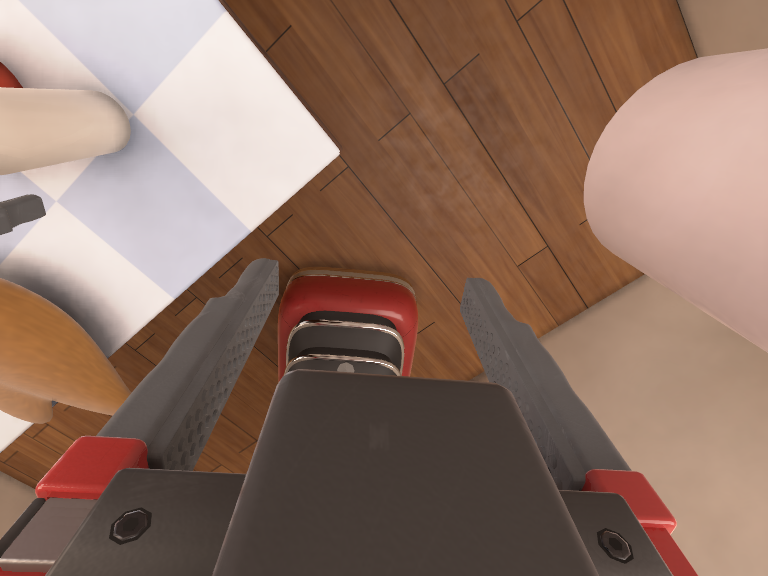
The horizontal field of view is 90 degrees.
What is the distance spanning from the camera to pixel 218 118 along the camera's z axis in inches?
17.86

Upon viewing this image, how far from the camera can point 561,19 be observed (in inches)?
40.54

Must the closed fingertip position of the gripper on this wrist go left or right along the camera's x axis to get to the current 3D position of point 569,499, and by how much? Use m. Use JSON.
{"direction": "right", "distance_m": 0.035}

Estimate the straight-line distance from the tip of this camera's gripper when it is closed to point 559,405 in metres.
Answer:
0.09

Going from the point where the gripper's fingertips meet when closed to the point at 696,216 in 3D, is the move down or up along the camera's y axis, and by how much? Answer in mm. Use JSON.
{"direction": "up", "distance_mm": 60}

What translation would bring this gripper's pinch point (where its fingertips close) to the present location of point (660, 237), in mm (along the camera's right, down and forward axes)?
(275, -48, 204)

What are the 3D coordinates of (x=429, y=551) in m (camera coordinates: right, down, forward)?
(0.004, 0.021, 0.031)

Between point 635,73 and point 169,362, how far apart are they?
140.9 cm

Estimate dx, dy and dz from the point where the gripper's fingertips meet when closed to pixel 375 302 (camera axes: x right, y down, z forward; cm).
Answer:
(-2.1, 4.5, 98.6)

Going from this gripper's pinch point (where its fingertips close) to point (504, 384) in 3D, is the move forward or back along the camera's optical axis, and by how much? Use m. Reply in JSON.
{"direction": "back", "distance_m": 0.052}

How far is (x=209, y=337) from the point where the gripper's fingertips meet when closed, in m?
0.08

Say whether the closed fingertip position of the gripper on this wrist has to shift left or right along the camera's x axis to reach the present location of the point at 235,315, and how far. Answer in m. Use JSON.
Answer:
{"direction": "left", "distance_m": 0.041}

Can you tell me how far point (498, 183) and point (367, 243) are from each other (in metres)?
0.47

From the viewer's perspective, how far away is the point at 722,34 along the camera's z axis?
0.97 m

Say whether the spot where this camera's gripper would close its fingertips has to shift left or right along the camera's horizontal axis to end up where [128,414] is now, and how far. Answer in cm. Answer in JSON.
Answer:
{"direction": "left", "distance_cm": 4.8}

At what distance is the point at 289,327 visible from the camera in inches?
45.56

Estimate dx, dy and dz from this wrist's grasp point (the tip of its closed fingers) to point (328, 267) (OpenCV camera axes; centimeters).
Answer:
(-18.4, -6.9, 113.0)

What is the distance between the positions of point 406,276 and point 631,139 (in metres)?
0.96

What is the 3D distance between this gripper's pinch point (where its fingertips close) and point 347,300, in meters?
0.98

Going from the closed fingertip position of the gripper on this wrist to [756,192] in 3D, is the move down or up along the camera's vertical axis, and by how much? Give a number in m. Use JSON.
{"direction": "up", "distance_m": 0.068}
